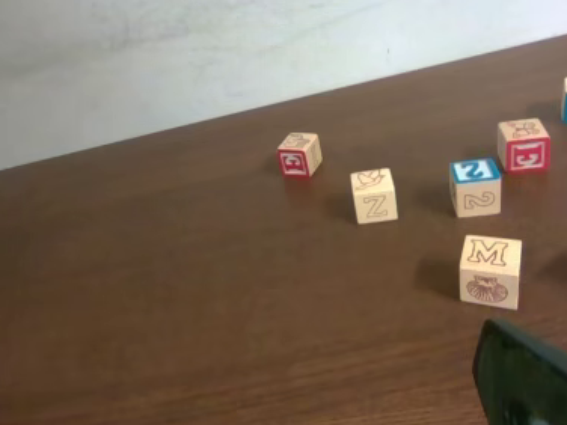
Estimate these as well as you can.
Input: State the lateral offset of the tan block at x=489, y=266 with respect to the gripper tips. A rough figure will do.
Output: Right 14 cm
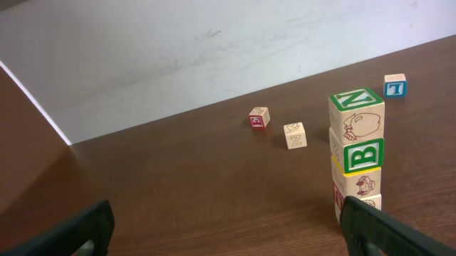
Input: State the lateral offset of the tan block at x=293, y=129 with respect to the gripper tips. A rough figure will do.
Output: Right 11 cm
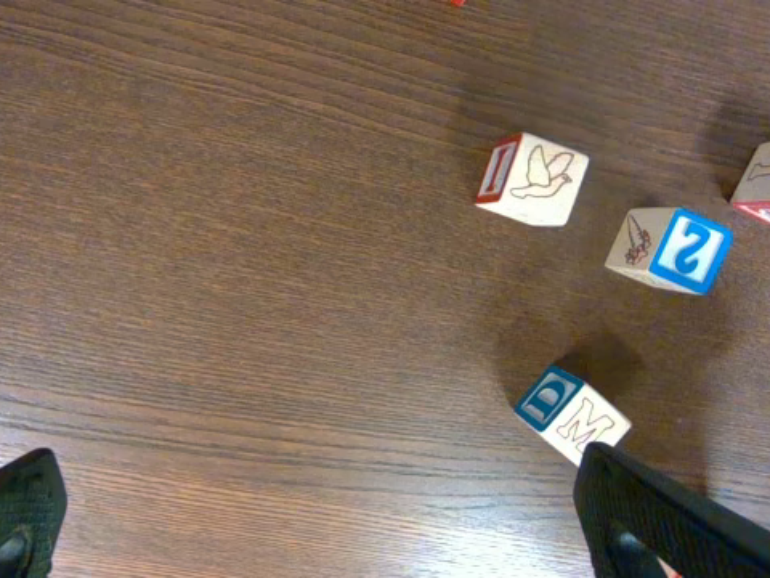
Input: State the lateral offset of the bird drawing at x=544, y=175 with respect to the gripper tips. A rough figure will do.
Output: Right 9 cm
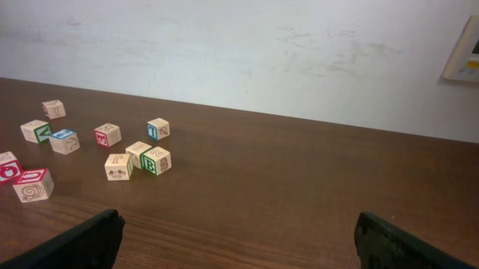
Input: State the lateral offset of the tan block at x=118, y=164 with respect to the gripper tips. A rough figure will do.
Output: Left 17 cm
